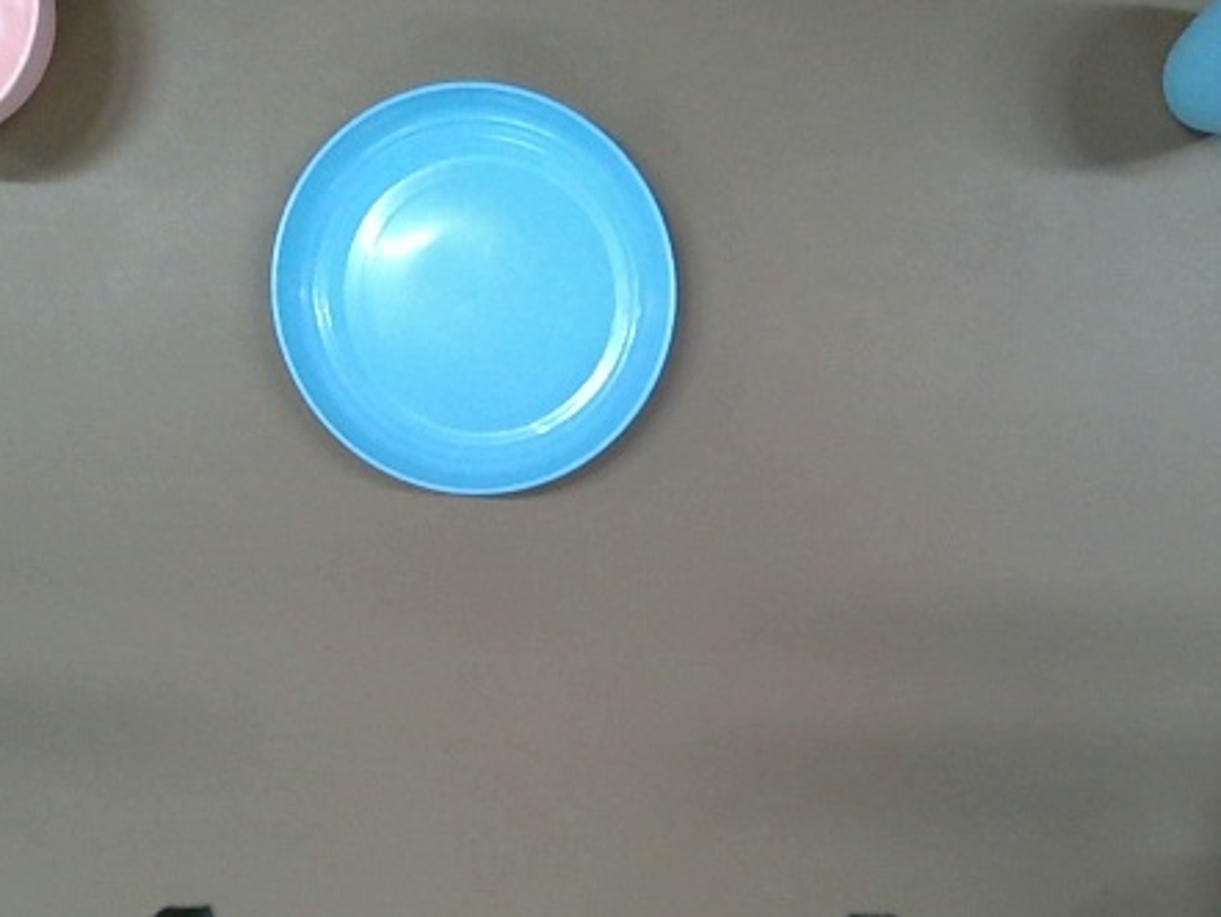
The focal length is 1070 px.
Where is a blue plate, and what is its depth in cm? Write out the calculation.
Position in the image: (473, 249)
Edge pixels: (475, 84), (475, 493)
Apparent size = 493 - 84 = 409 px
Real size ≈ 19.9 cm
Distance = focal length * real size / apparent size = 1070 * 19.9 / 409 = 52.1 cm
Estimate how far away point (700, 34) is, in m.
0.528
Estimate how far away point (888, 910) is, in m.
0.607
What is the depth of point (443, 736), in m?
0.588
